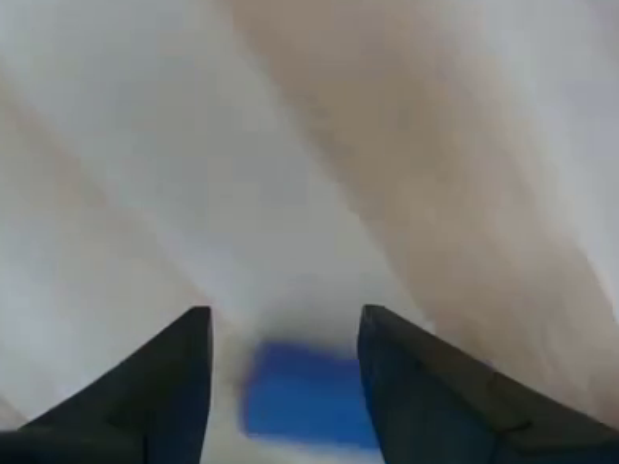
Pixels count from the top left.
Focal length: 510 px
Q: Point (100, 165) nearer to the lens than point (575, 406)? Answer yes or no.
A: yes
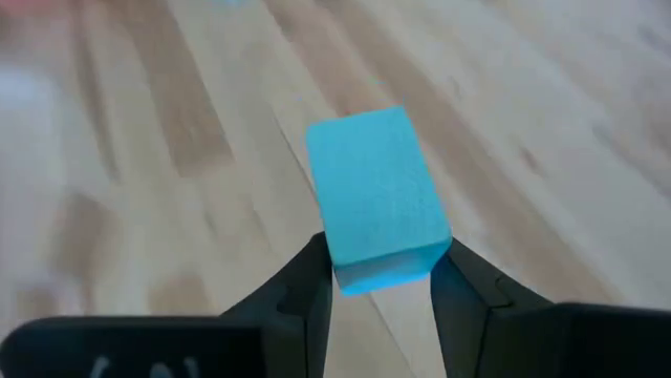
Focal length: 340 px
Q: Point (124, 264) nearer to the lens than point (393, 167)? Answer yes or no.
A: no
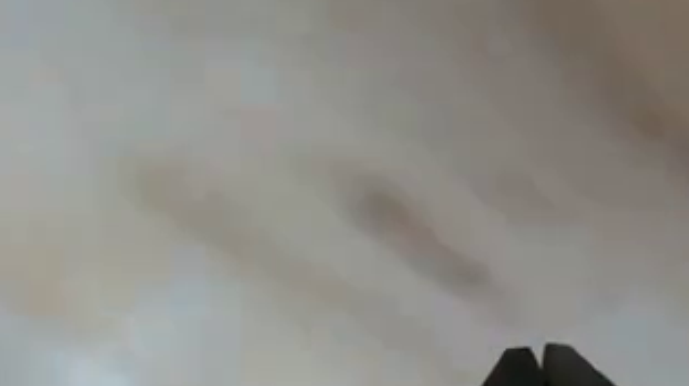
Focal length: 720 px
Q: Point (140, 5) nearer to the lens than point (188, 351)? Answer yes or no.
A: yes
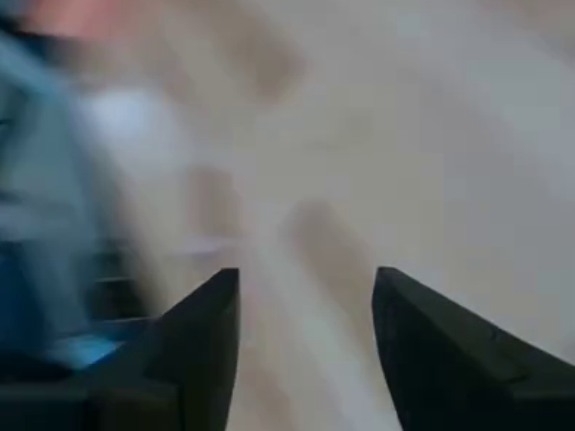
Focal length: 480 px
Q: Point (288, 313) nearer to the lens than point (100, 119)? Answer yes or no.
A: yes
